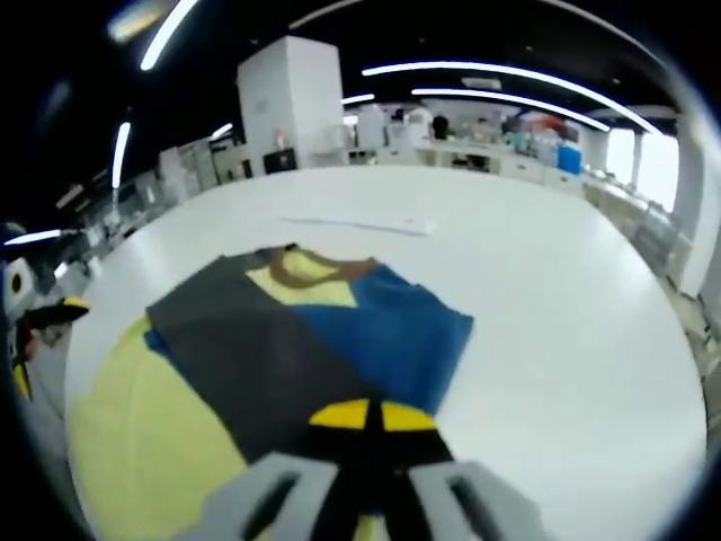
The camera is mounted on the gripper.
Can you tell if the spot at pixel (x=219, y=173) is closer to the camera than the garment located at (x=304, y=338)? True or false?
false
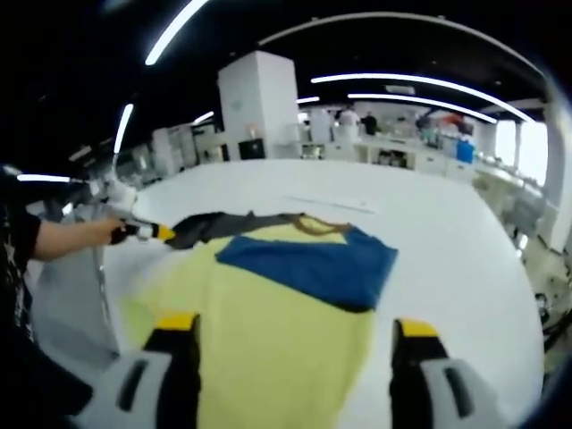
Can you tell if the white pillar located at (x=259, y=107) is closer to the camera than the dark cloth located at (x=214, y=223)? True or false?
false
